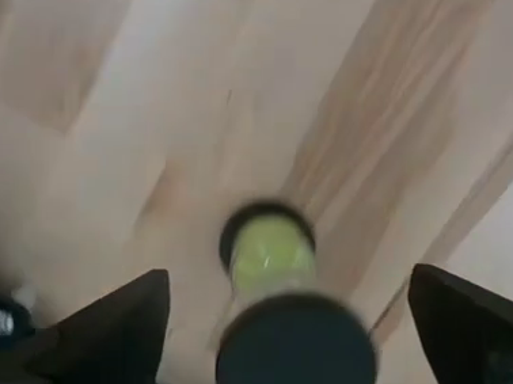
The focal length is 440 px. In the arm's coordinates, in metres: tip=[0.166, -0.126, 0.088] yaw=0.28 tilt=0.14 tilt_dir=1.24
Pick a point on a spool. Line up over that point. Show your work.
Spool: pixel (287, 315)
Where the gripper would land: (260, 196)
Error right in the picture: about 0.000 m
Error up in the picture: about -0.012 m
Picture right, in the arm's axes = (cos(yaw), sin(yaw)) = (cos(0.28), sin(0.28)) = (0.961, 0.276)
Picture up, in the arm's axes = (-sin(yaw), cos(yaw)) = (-0.276, 0.961)
Move = error right * picture right + error up * picture up = 0.000 * (0.961, 0.276) + (-0.012) * (-0.276, 0.961) = (0.003, -0.012) m
Target = tip + move = (0.166, -0.126) + (0.003, -0.012) = (0.169, -0.138) m
Length of the move = sqrt(0.003^2 + (-0.012)^2) = 0.012 m
Lined up before the move (within 0.02 m)? 0.012 < 0.02, so yes
